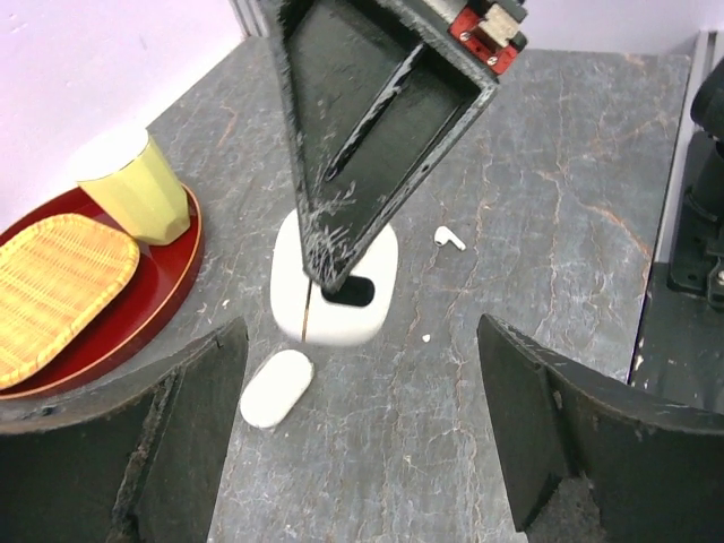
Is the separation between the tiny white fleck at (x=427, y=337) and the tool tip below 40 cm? Yes
